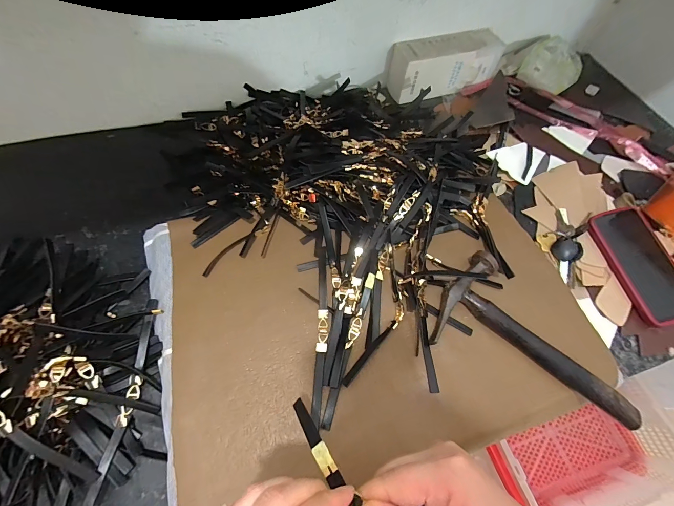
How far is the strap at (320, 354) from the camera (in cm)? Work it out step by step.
Opposite edges: (324, 247), (316, 426)
Actual size ≈ 21.3 cm
Size in the image = sqrt((324 - 316)^2 + (426 - 247)^2) = 179 px
Focal length ≈ 310 px
Depth = focal length * actual size / size in the image = 310 * 21.3 / 179 = 36.9 cm
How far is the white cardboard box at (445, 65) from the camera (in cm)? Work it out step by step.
Opposite edges: (386, 74), (504, 50)
Actual size ≈ 23.6 cm
Size in the image = sqrt((504 - 386)^2 + (74 - 50)^2) = 120 px
Depth = focal length * actual size / size in the image = 310 * 23.6 / 120 = 61.0 cm
